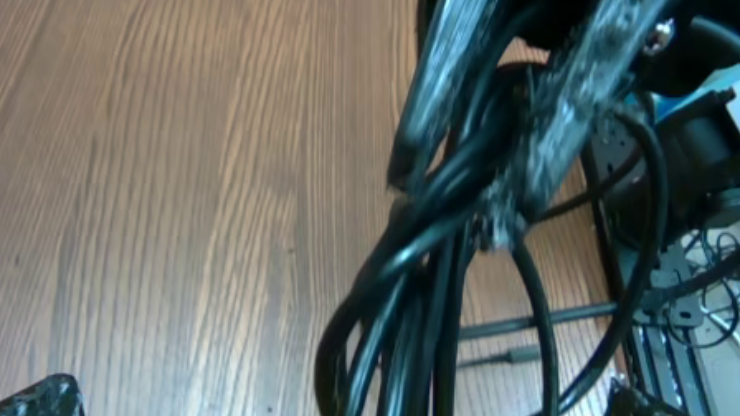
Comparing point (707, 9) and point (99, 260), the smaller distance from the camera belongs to point (707, 9).
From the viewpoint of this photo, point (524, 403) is 44.0cm away.
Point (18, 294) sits 41.1cm from the camera.
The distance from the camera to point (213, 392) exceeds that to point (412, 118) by 32.7cm.
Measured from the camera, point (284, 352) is 42.6cm away.
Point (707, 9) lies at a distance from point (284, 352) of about 37.3cm.
